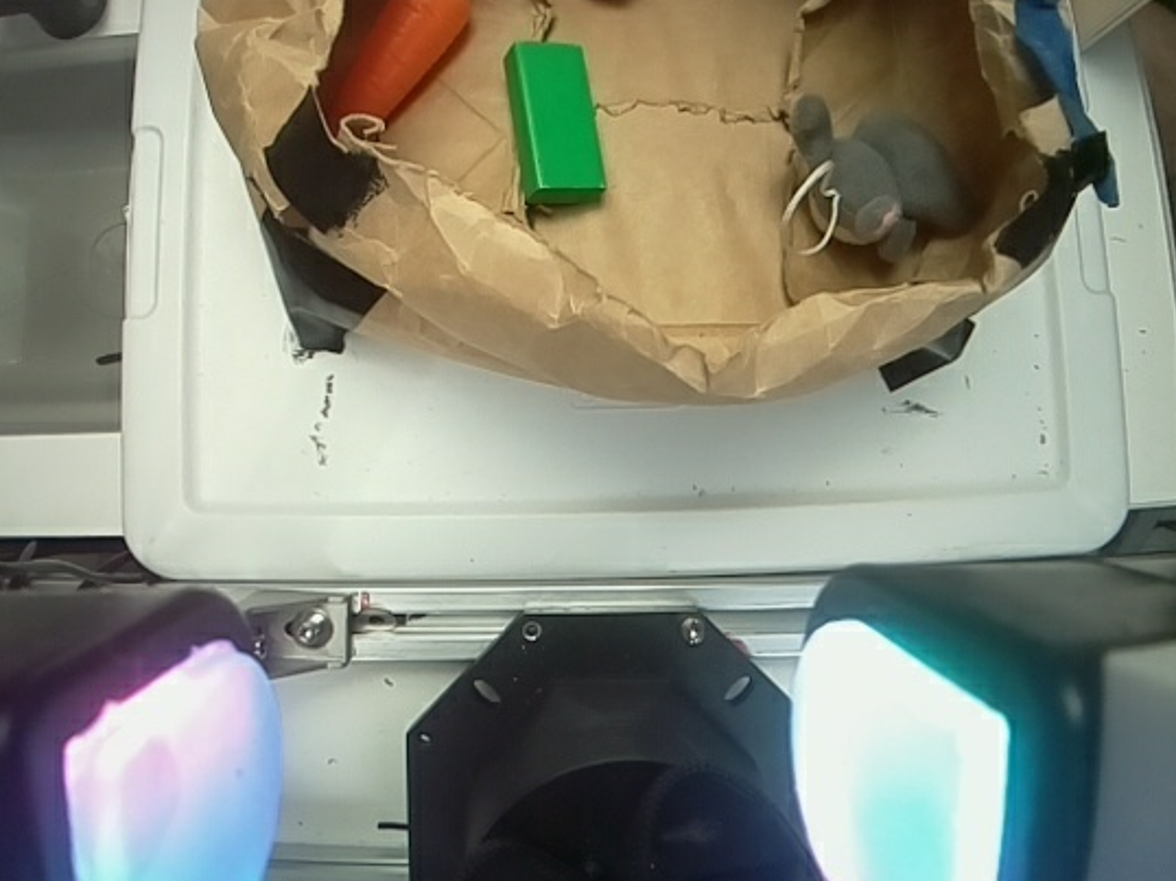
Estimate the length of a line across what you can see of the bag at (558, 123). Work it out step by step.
True span ≈ 22.4 cm
Edge pixels: (221, 123), (1072, 123)
Apparent span = 1072 − 221 = 851 px
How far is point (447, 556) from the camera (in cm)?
29.0
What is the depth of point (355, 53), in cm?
29.2
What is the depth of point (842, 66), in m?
0.29
